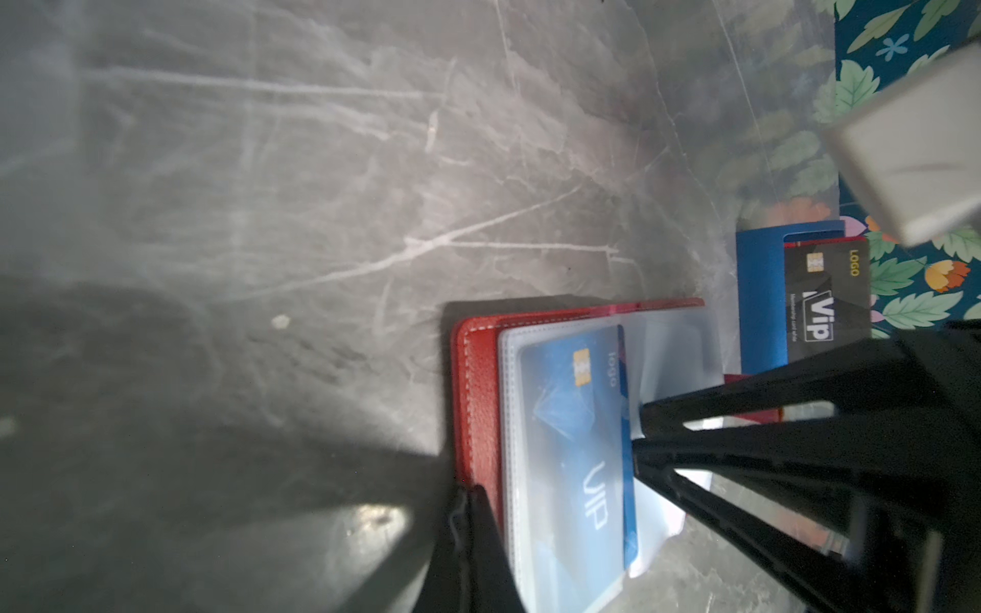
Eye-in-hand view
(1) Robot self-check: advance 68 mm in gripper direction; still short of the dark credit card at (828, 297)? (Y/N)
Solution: Y
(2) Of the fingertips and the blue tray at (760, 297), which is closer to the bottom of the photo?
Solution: the fingertips
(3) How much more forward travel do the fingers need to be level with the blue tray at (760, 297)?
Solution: 141 mm
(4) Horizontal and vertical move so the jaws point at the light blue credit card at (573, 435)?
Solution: right: 30 mm, up: 6 mm
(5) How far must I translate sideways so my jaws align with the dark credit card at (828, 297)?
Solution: right: 223 mm
